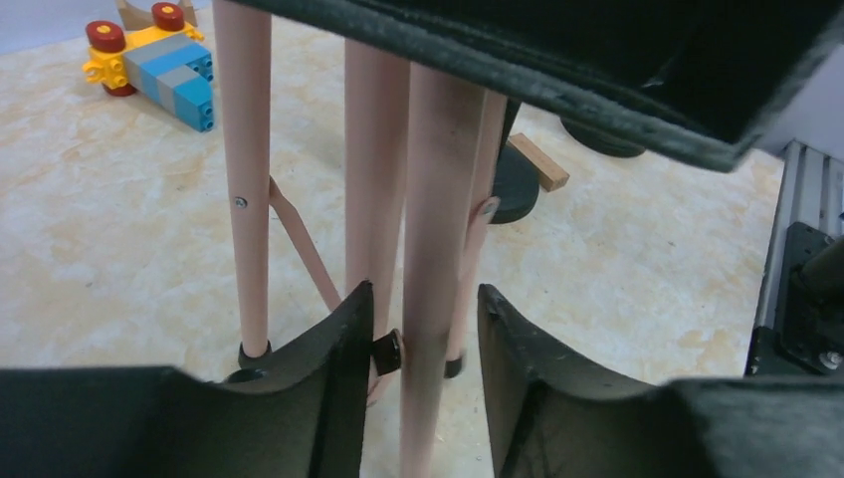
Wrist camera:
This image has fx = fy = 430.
What forward advance puts the fingertips level with the wooden block at pixel (552,173) in centimetres? Just the number. Answer: 24.6
Gripper tips nearest to the pink pole at pixel (447,100) or the blue-and-yellow block toy car? Answer: pink pole
Which direction and how far sideways to align the fingertips with the wooden block at pixel (552,173) in centimetres? Just the number. Use signs: + is right. Answer: 12.3
